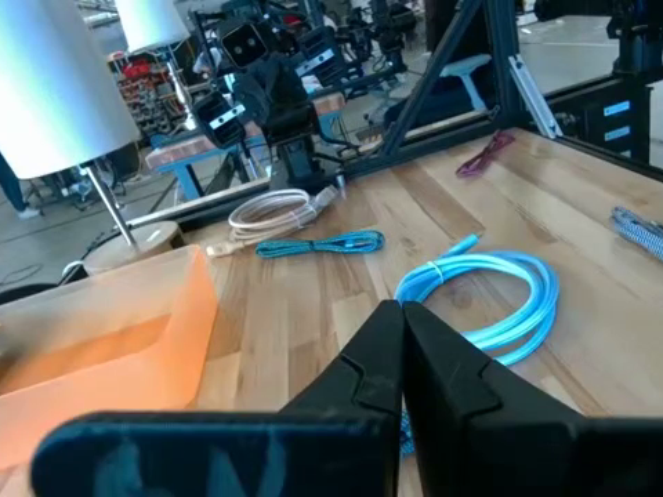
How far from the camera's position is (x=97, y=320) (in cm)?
51.8

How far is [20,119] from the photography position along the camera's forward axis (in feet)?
1.760

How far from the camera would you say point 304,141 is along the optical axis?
0.728m

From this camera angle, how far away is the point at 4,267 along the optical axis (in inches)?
164.24

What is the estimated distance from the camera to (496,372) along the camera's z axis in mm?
68

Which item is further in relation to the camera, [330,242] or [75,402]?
[330,242]

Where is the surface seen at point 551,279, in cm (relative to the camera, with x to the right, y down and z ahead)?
(17.2, 2.4, 33.6)

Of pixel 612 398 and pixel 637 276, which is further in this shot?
pixel 637 276

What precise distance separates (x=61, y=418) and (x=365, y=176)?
0.542 meters

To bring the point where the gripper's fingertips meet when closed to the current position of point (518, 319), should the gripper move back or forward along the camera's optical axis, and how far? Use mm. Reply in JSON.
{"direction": "forward", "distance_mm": 198}

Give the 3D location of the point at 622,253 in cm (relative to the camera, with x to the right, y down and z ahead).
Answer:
(24.7, 0.4, 36.1)

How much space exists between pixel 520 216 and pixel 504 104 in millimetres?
345

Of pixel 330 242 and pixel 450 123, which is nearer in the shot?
pixel 330 242

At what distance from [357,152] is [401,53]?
53.54 inches

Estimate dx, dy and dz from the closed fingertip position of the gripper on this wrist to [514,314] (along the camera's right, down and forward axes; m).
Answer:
(0.113, 0.027, 0.202)

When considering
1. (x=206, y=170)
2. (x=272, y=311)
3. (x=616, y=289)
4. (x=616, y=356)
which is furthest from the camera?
(x=206, y=170)

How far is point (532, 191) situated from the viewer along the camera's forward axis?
51.6 cm

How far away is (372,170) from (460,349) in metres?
0.701

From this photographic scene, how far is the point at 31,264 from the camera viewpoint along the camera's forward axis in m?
4.018

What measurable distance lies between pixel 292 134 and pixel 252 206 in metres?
0.130

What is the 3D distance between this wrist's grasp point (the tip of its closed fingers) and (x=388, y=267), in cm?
36.1

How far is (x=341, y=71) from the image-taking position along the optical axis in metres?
0.559

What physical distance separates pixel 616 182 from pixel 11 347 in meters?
0.692

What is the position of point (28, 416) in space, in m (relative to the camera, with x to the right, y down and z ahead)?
(-0.225, 0.125, 0.346)

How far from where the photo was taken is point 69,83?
21.40 inches

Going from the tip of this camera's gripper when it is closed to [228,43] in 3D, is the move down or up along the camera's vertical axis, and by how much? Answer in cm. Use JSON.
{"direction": "up", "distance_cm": 26.2}

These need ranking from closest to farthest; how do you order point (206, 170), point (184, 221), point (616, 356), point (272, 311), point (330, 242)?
point (616, 356) < point (272, 311) < point (330, 242) < point (184, 221) < point (206, 170)
